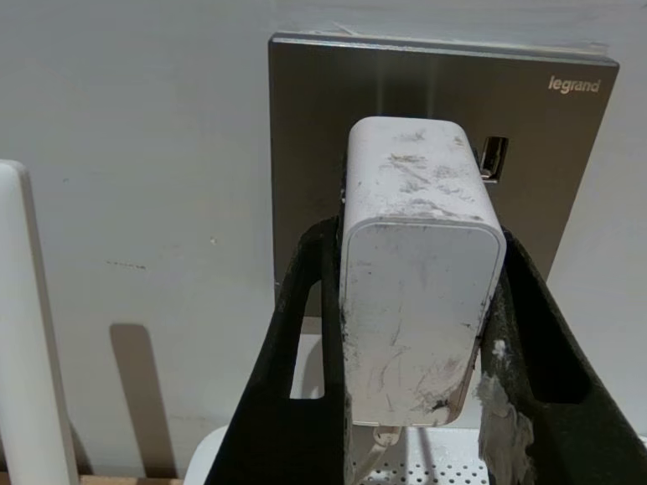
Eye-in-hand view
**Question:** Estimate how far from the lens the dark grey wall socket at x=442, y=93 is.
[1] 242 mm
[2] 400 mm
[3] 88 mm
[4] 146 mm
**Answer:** [4]

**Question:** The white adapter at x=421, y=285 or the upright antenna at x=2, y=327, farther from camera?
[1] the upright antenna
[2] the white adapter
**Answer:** [1]

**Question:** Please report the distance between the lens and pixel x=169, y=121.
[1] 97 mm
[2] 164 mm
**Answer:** [2]

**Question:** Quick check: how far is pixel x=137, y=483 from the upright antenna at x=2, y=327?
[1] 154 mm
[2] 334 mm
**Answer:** [1]

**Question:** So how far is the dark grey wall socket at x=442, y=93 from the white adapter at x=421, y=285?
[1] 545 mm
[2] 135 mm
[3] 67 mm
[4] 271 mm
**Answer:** [3]

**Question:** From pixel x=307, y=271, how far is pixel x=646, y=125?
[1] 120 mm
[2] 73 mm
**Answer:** [1]

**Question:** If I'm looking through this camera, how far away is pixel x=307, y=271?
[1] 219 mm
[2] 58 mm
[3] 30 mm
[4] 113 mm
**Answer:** [4]

